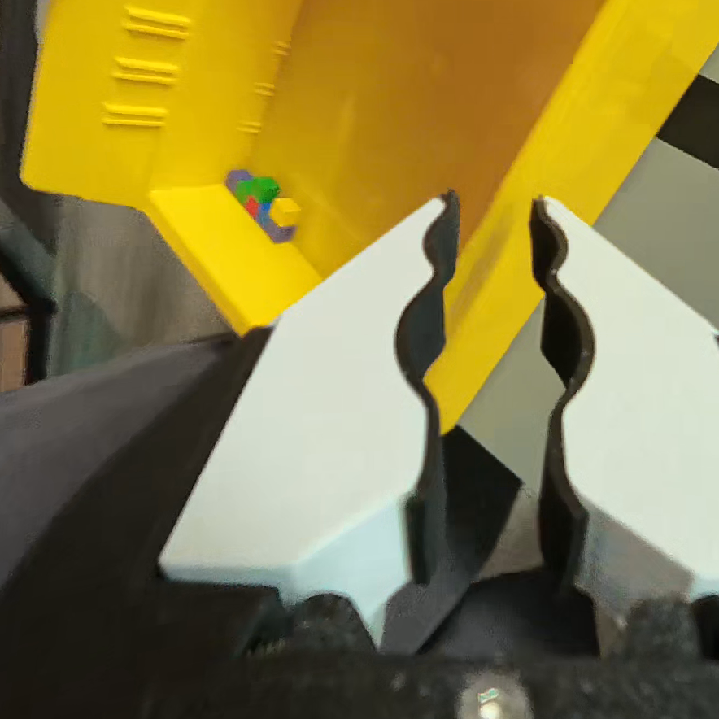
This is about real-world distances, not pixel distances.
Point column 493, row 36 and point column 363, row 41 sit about 0.072 meters from each other.
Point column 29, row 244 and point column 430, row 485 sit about 2.901 meters from each other.
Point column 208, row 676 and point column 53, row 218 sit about 2.688 meters from each other.
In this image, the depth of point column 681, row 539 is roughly 0.064 meters.
